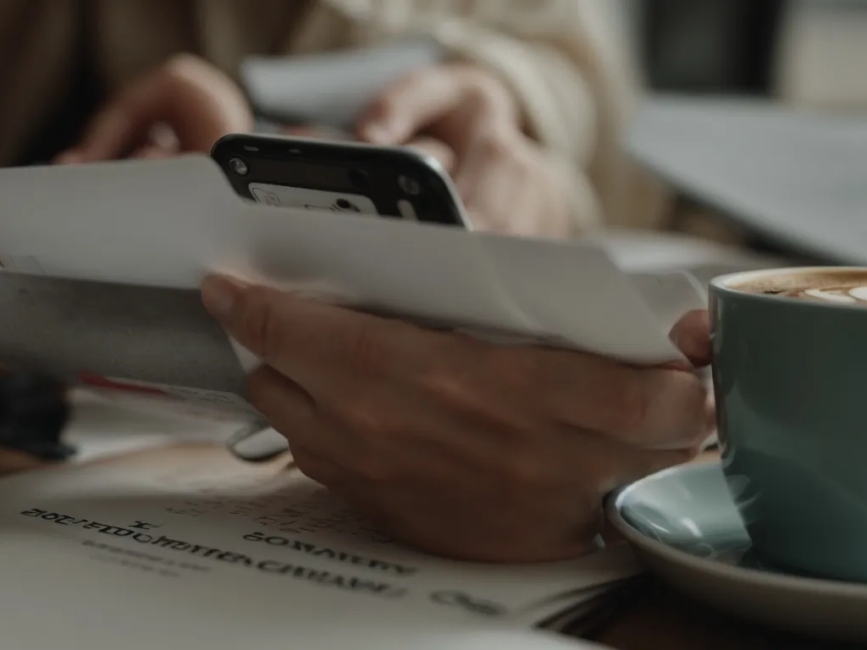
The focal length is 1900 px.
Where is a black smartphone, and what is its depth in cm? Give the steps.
Pixel: (339, 177)
Opposite edges: (210, 156), (460, 200)
Size in the image = √((460 - 210)² + (200 - 156)²) = 254 px
Real size ≈ 7.5 cm
Distance = focal length · real size / size in the image = 1900 · 7.5 / 254 = 56.1 cm
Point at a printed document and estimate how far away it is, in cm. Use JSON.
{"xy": [193, 224], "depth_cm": 56.3}
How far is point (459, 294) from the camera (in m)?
0.535
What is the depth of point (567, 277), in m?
0.509
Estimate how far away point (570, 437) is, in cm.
54.3
